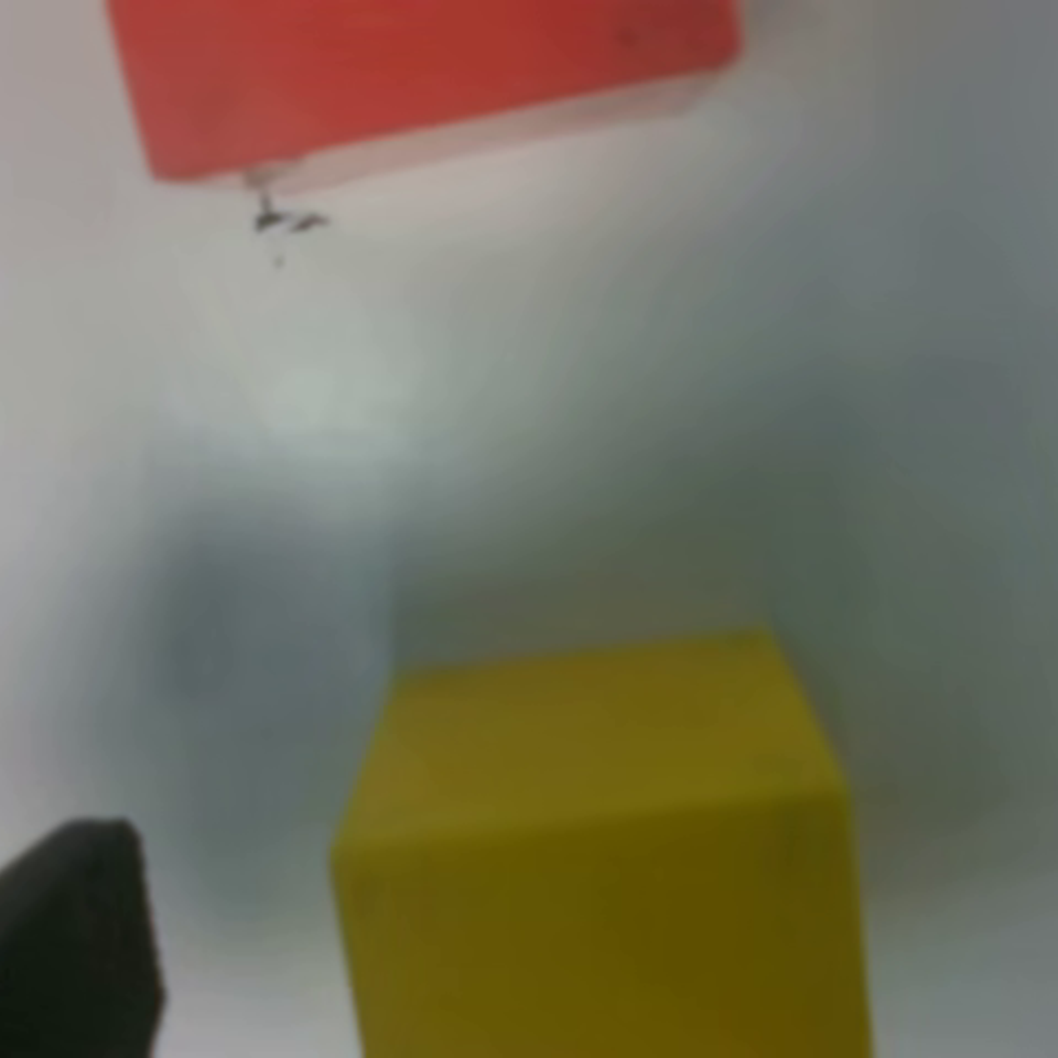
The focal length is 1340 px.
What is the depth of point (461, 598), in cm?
13.8
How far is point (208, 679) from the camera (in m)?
0.139
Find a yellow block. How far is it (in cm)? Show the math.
Position in the image: (589, 847)
Edges: (332, 881), (853, 840)
Size in the image = √((853 - 332)² + (881 - 840)²) = 523 px
Physical size ≈ 4.0 cm
Distance from the camera = focal length · physical size / size in the image = 1340 · 4.0 / 523 = 10.2 cm
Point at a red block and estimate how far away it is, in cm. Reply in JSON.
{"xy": [426, 76], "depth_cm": 8.9}
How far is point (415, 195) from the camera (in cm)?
13.0
